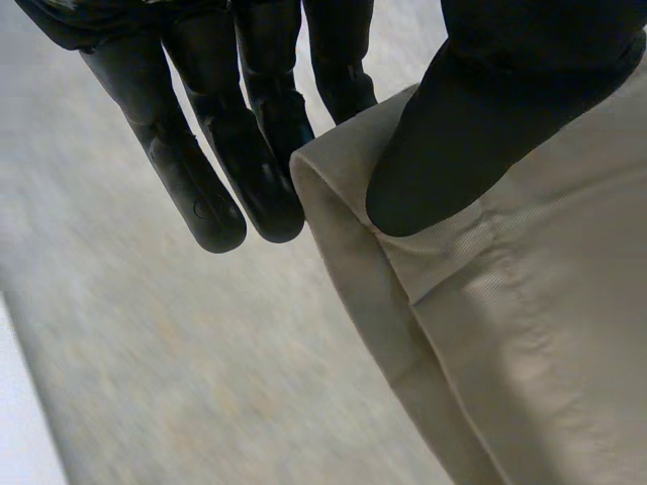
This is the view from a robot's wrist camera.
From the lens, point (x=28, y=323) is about 685 millimeters away.
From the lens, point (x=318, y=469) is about 656 millimeters away.
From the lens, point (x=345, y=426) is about 677 millimeters away.
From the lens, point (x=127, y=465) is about 636 millimeters away.
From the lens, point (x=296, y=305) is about 727 millimeters away.
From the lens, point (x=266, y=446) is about 659 millimeters away.
